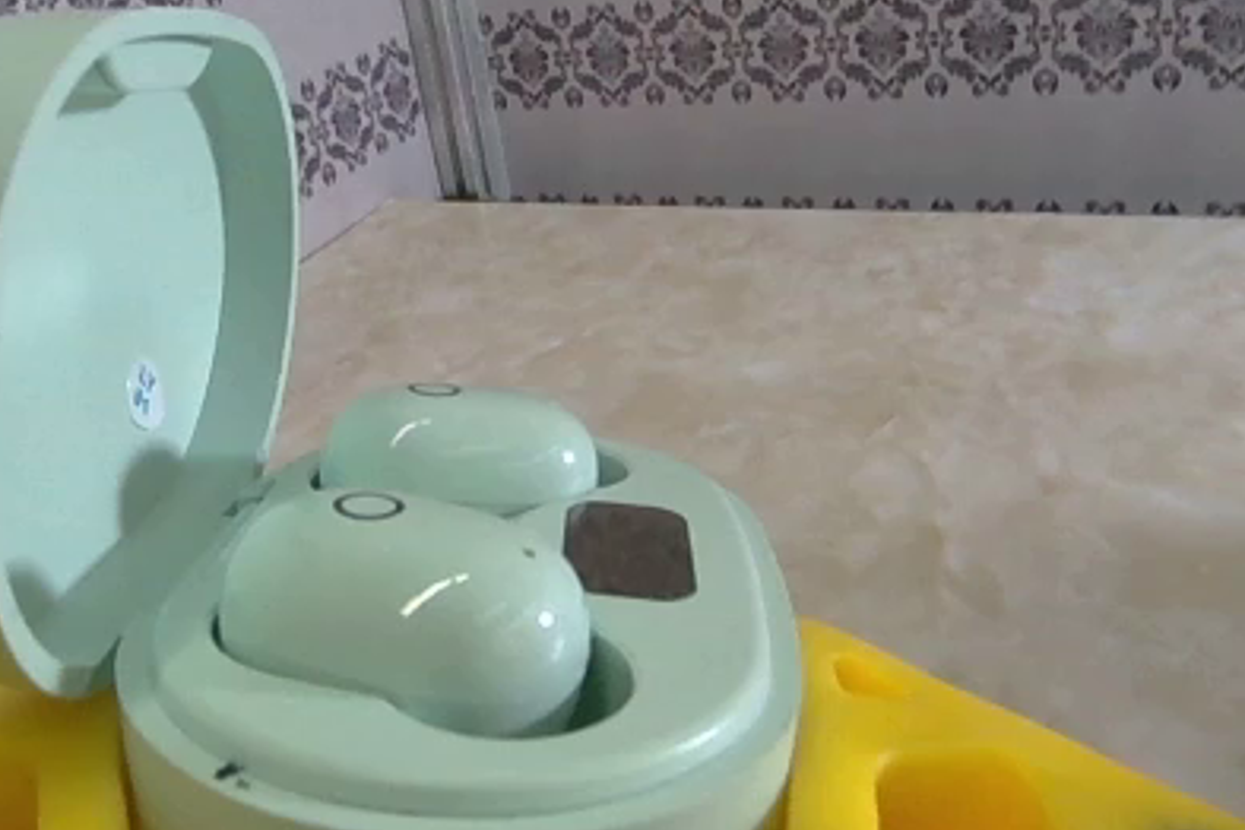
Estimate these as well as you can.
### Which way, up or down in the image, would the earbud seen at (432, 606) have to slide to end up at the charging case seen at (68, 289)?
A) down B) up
B

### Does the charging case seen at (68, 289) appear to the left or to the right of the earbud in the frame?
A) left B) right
A

